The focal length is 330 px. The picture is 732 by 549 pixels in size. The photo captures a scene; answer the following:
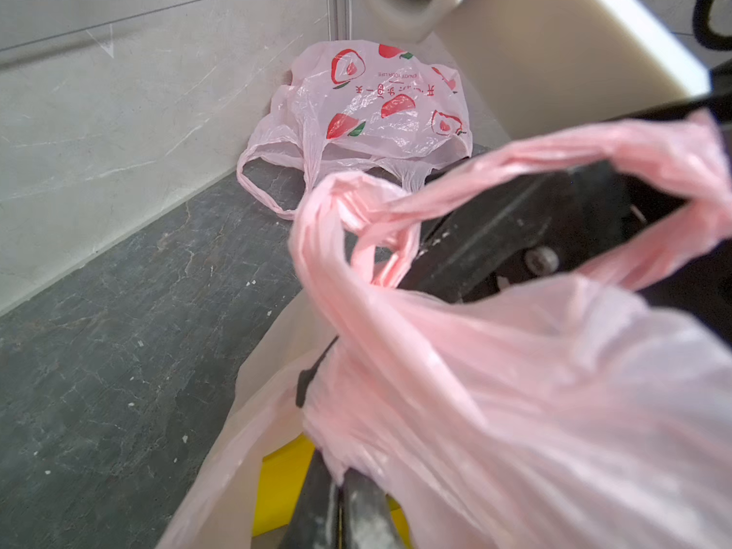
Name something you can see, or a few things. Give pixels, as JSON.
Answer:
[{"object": "banana", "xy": [279, 488]}]

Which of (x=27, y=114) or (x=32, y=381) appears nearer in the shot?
(x=32, y=381)

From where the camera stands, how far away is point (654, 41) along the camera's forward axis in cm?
7.1

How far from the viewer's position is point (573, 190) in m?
0.07

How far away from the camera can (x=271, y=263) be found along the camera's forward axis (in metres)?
0.42

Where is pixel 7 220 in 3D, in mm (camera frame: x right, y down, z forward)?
(-433, -60, 356)

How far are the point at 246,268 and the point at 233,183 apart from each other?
19.2 centimetres

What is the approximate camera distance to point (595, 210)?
7.1cm

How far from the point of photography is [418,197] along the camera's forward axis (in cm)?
7.2

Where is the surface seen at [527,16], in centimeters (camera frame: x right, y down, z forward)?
(3.8, -5.8, 7.9)

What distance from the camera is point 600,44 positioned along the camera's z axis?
0.07m

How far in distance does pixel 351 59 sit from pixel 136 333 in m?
0.51

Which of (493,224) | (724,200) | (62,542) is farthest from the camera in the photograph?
(62,542)

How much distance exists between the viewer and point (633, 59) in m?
0.07

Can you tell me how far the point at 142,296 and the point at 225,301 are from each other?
10.7 centimetres

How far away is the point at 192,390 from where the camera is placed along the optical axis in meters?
0.31

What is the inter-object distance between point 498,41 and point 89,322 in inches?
18.09

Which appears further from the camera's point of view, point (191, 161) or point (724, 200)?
point (191, 161)
